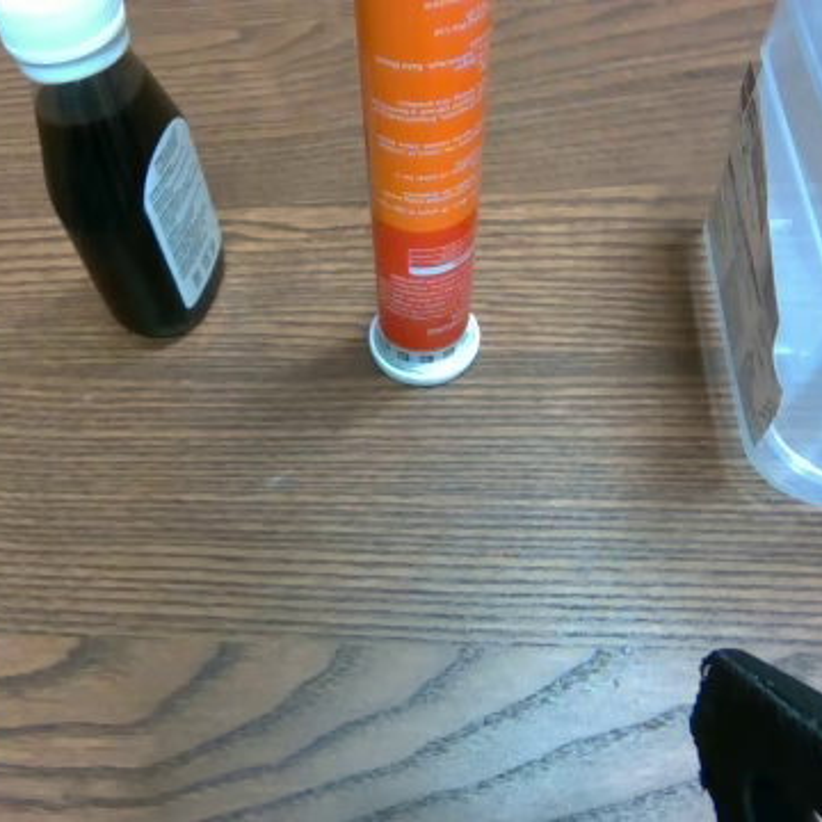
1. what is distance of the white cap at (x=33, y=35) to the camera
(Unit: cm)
16.7
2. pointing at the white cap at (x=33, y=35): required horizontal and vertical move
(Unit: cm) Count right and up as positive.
[-6.9, 7.6]
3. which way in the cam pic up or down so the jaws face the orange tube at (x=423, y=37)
up
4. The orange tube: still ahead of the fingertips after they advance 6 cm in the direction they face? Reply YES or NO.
YES
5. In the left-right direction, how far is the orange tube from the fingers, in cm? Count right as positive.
1.6
